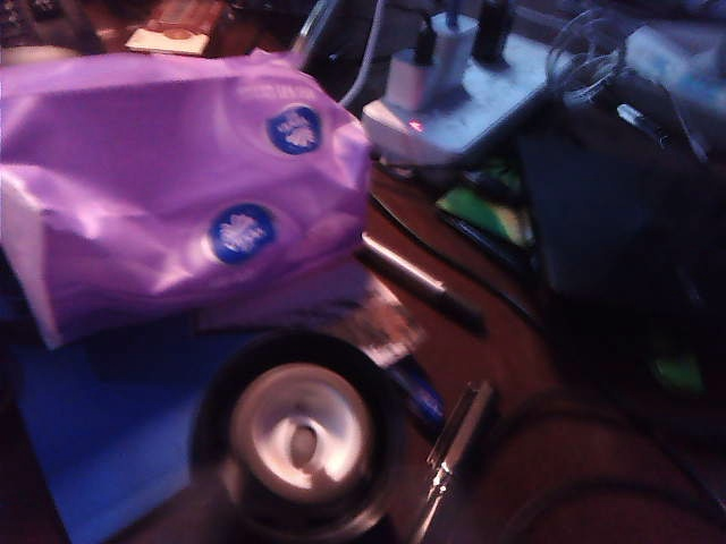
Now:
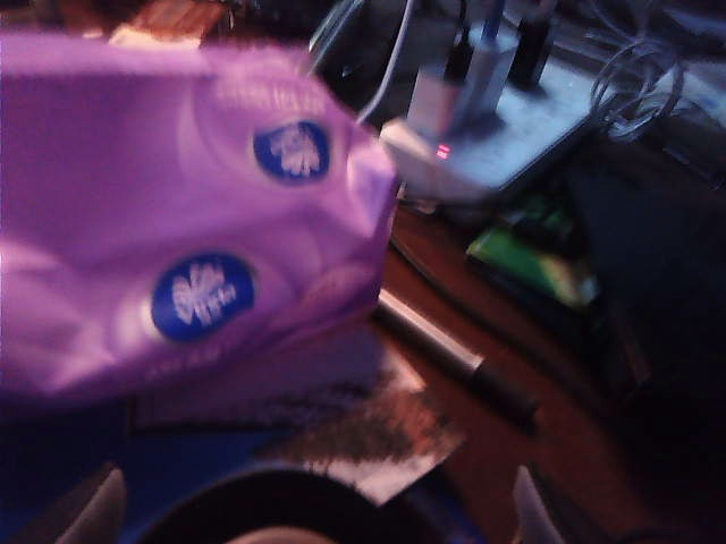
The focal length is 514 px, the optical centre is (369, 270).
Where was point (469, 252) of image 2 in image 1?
[437, 205]
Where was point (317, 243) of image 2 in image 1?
[315, 195]
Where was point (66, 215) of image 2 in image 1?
[149, 181]
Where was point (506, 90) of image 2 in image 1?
[471, 65]
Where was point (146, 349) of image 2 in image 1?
[209, 268]
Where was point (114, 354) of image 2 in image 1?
[189, 271]
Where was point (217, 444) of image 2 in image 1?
[253, 339]
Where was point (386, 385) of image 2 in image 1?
[370, 300]
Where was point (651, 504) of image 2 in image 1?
[567, 377]
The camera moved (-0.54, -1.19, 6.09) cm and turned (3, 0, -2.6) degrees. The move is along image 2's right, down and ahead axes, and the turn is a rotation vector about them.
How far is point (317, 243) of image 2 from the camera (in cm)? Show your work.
Same point in image 1: (315, 195)
Lens distortion: small
With the camera's turn undone = (315, 195) rotated by (-3, 0, 2.6) degrees = (318, 220)
Disparity in y = 220 - 243 = -23 px
Pixels from centre = 220 - 270 = -50 px
Depth = (focal length * move down - pixels from centre * move ahead) / disparity = (514 * (-1.19) - (-50) * 6.09) / (-23) = (-611.66 - (-304.5)) / (-23) = -307.16 / (-23) = 13.4 cm
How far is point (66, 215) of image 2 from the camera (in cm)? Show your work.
Same point in image 1: (149, 181)
Lens distortion: small
With the camera's turn undone = (149, 181) rotated by (-3, 0, 2.6) degrees = (154, 199)
Disparity in x = 154 - 66 = 88 px
Pixels from centre = 154 - 369 = -215 px
Depth = (focal length * move right - pixels from centre * move ahead) / disparity = (514 * (-0.54) - (-215) * 6.09) / 88 = (-277.56 - (-1309.35)) / 88 = 1031.79 / 88 = 11.7 cm
